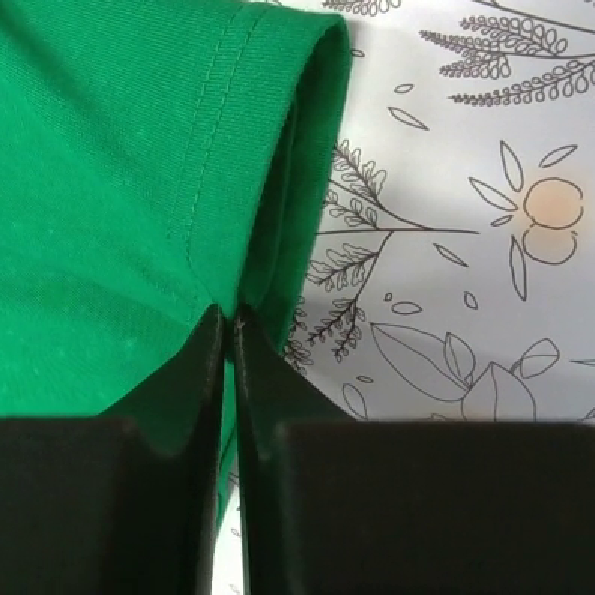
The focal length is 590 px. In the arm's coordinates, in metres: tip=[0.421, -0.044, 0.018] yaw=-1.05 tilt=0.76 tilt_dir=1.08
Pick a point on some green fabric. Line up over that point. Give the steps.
Green fabric: pixel (18, 166)
Spot straight below the gripper: (237, 311)
Error right in the image ~ -0.063 m
Error up in the image ~ 0.035 m
Image right, in the arm's axes = (cos(yaw), sin(yaw)) = (cos(-1.05), sin(-1.05)) = (0.498, -0.867)
Image up, in the arm's axes = (-sin(yaw), cos(yaw)) = (0.867, 0.498)
Move = error right * image right + error up * image up = -0.063 * (0.498, -0.867) + 0.035 * (0.867, 0.498) = (-0.001, 0.072) m
New position = tip + move = (0.421, -0.044) + (-0.001, 0.072) = (0.420, 0.028) m
Distance to move = sqrt((-0.001)**2 + 0.072**2) = 0.072 m
Already lined up (within 0.02 m)? 0.072 >= 0.02, so no
